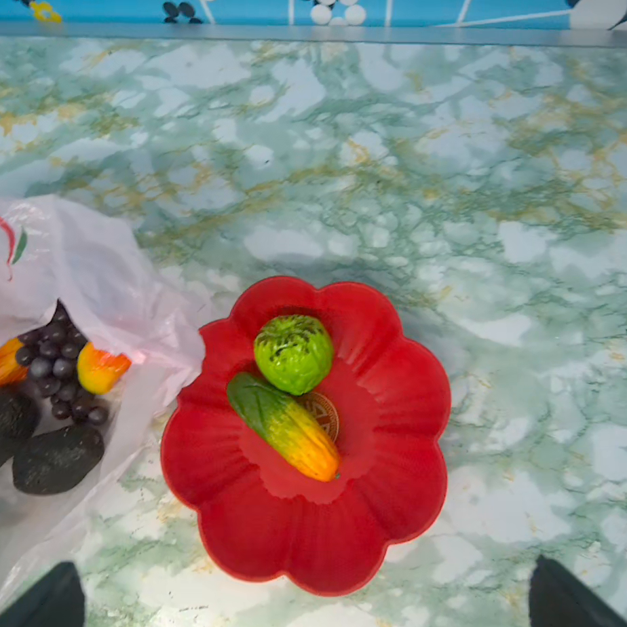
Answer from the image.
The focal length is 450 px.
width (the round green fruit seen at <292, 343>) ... 6.6 cm
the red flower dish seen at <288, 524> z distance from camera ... 40.6 cm
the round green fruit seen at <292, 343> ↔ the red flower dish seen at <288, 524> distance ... 15.4 cm
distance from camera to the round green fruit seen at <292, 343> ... 38.7 cm
